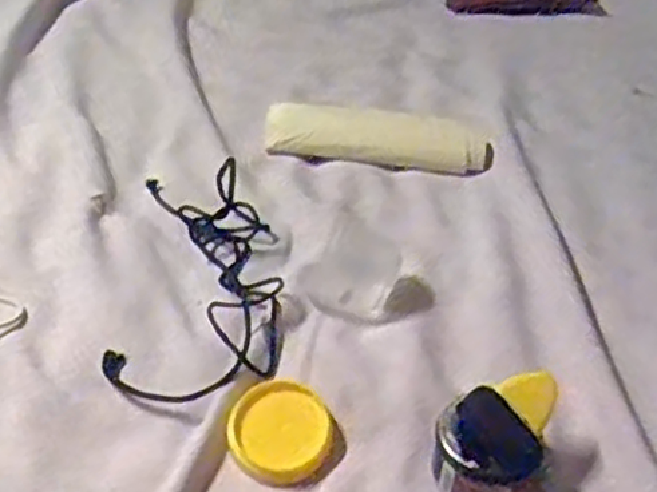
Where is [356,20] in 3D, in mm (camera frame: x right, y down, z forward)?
(32, -254, 975)

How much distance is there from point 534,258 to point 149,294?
10.12 inches

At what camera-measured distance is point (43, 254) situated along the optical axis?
57.5 centimetres

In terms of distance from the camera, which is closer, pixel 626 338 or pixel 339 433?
pixel 339 433

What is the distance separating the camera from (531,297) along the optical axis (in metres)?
0.56

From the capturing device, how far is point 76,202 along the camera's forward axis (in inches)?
24.28

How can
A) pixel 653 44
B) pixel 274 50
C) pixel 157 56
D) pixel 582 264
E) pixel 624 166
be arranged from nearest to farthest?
pixel 582 264 → pixel 624 166 → pixel 157 56 → pixel 274 50 → pixel 653 44

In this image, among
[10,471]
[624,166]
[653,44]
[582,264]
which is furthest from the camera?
[653,44]

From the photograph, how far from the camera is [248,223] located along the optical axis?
0.62m

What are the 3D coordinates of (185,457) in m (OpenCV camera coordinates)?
(-0.076, 0.113, 0.460)

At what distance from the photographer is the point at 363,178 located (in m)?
0.68

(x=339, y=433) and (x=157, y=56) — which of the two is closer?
(x=339, y=433)

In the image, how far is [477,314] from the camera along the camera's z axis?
1.802 feet

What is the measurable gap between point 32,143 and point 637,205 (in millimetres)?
474

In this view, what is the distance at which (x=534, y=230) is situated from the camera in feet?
2.02

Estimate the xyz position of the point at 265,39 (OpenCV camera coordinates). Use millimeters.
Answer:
(-67, -221, 926)

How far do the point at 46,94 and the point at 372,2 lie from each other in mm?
423

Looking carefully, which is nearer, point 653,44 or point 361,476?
point 361,476

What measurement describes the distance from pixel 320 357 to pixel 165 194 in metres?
0.20

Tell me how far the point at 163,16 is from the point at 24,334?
479 millimetres

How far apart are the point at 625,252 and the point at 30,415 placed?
420 millimetres

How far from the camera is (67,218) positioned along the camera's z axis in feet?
1.98

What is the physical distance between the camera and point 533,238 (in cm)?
60.9
